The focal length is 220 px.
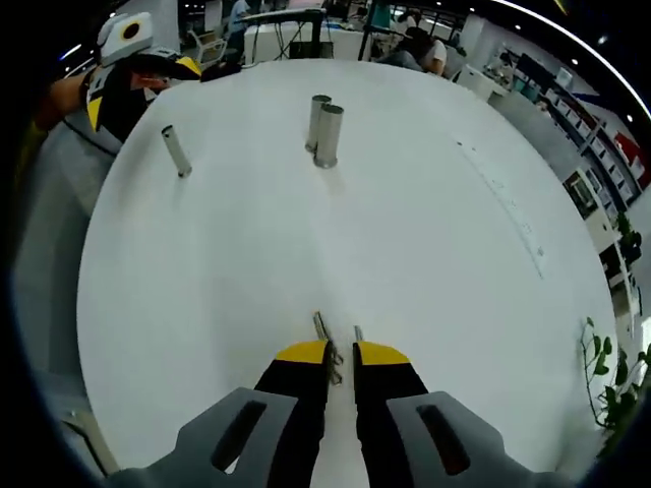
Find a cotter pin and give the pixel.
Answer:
[326,337]

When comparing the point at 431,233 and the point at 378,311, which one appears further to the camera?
the point at 431,233

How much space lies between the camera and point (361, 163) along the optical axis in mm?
223

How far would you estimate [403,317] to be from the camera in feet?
0.49

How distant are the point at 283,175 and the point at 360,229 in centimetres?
9.3

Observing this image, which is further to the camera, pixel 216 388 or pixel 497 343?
pixel 497 343

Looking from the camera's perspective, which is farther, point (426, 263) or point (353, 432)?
point (426, 263)

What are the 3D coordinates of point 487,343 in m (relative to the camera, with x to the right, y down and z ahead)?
(0.138, 0.086, 0.146)

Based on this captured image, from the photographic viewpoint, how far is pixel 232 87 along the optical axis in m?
0.31

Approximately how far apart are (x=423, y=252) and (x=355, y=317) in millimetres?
85

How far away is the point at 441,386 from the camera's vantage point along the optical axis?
0.13 meters

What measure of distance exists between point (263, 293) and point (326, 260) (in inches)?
2.06

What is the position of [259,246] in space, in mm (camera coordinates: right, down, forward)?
(-59, -2, 162)

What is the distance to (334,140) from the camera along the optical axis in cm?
18.5

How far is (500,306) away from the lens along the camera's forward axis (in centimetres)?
16.4

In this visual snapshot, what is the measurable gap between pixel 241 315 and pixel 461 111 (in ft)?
2.04

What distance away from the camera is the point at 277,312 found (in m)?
0.14

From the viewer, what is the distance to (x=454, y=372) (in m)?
0.13
